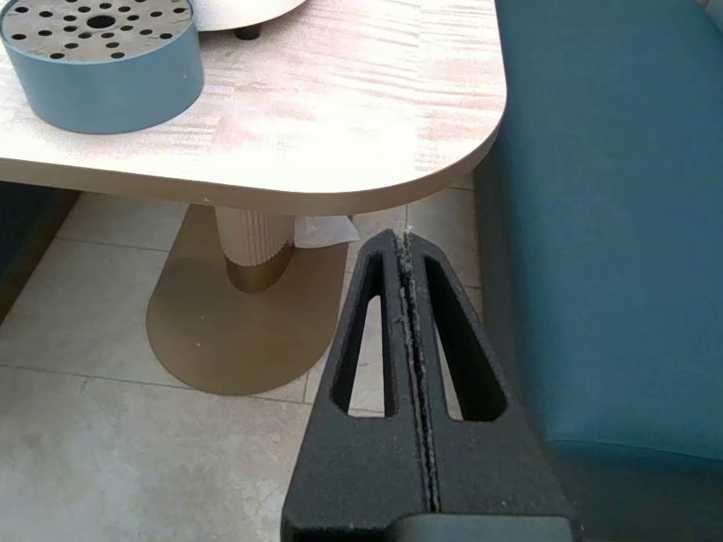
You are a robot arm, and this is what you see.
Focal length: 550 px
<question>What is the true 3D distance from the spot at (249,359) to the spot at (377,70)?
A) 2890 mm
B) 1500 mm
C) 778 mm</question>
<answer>C</answer>
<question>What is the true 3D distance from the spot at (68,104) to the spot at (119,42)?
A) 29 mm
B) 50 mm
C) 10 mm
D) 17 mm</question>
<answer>B</answer>
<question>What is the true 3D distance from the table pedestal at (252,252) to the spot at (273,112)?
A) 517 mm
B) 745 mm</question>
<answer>B</answer>
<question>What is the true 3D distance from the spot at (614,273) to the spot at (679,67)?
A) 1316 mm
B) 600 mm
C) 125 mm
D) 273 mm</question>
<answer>B</answer>
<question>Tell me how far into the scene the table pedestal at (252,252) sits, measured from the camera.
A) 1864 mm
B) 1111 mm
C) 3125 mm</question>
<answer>B</answer>
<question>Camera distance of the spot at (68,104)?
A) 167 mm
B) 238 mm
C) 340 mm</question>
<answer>C</answer>
